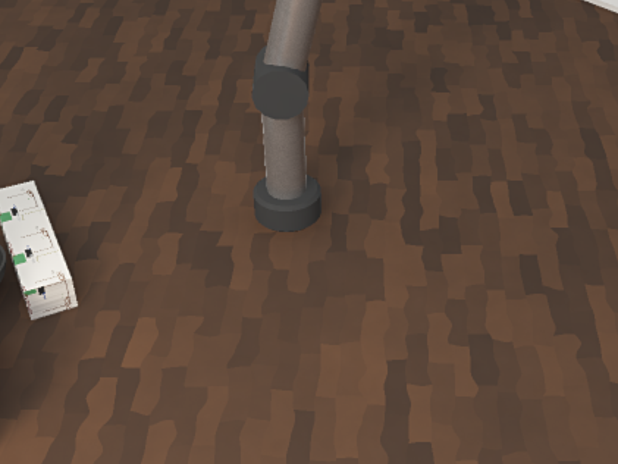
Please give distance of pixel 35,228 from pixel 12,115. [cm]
30.5
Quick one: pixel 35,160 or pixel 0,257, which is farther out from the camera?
pixel 35,160
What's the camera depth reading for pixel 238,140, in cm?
119.7
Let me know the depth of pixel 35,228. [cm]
100.9
